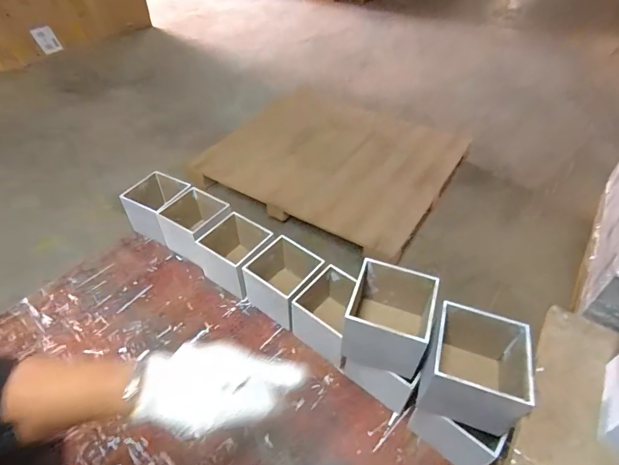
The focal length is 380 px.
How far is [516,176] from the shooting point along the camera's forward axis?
200.0cm

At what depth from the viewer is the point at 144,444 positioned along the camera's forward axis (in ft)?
1.94

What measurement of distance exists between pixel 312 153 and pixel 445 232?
0.73m

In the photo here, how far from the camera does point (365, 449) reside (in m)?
0.59

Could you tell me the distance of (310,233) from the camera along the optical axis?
1.58 meters

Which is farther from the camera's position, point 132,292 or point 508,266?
point 508,266

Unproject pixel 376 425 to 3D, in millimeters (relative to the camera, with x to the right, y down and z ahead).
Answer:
(109, 314, 615)

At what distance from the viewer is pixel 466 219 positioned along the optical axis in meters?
1.62

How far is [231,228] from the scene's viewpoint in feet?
2.68

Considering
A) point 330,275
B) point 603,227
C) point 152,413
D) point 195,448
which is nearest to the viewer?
point 152,413

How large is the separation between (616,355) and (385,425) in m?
0.34

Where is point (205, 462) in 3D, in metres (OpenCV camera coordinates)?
(-0.157, 0.348, 0.572)

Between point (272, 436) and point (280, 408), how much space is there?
0.04m

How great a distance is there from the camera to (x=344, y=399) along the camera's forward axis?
0.65 m

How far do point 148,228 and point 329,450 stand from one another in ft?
2.17

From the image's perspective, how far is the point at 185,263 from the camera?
0.85 metres

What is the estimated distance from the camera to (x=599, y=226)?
145.2 cm

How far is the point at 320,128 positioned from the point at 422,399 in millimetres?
1617

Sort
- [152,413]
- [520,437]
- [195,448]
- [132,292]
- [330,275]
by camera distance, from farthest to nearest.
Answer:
[132,292] → [330,275] → [195,448] → [520,437] → [152,413]

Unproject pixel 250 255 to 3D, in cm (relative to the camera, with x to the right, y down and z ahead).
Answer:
(-11.2, 4.3, 71.6)

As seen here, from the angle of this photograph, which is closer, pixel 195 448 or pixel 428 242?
pixel 195 448

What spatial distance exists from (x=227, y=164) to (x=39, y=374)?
162.1 cm

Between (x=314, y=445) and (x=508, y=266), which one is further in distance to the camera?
(x=508, y=266)
